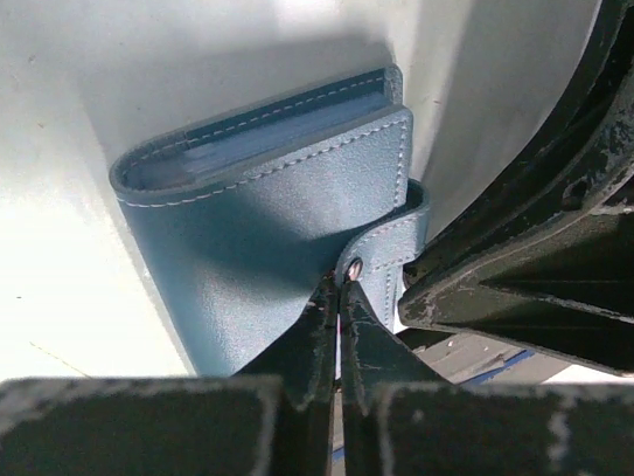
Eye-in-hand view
**Question:** checking depth order, the point at (518, 325) or the point at (30, 94) nearer the camera?
Options: the point at (30, 94) | the point at (518, 325)
**Answer:** the point at (30, 94)

**Question:** Is the point at (111, 370) at a shallower depth than the point at (244, 29)?
Options: Yes | No
**Answer:** No

**Question:** Which object, the point at (53, 462) or the point at (347, 63), has more distance to the camera?
Options: the point at (347, 63) | the point at (53, 462)
**Answer:** the point at (347, 63)

**Question:** i need the depth for the point at (580, 206)
Options: 12.3 cm | 7.5 cm
**Answer:** 12.3 cm

**Question:** Distance of the point at (53, 462) relative to the point at (111, 370)?
Options: 8.1 cm | 13.4 cm | 4.9 cm | 22.2 cm
**Answer:** 13.4 cm

